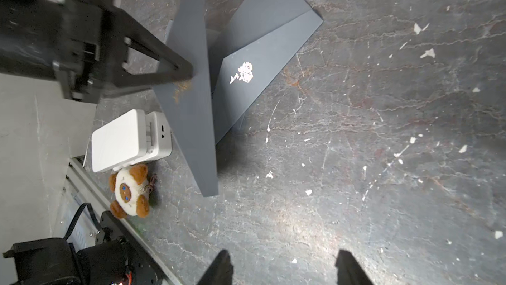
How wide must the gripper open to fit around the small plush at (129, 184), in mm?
Just about 59 millimeters.
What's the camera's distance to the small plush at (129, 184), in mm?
About 371 millimeters.
